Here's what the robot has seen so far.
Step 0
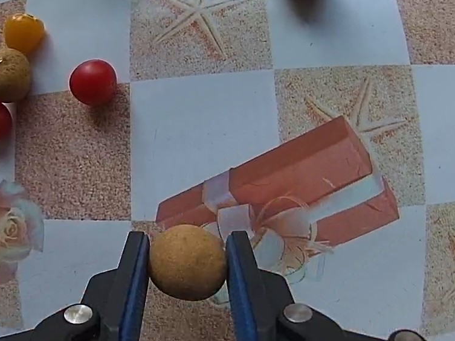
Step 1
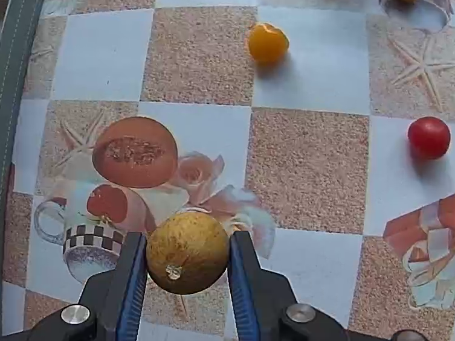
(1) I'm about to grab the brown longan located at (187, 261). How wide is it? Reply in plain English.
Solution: Around 24 millimeters across.
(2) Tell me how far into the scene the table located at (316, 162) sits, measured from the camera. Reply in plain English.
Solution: Close to 185 millimeters.
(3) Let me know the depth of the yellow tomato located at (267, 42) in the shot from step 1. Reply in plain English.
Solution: The camera is 186 millimeters from the yellow tomato located at (267, 42) in the shot from step 1.
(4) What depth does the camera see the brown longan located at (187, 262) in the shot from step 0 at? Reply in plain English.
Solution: The camera is 107 millimeters from the brown longan located at (187, 262) in the shot from step 0.
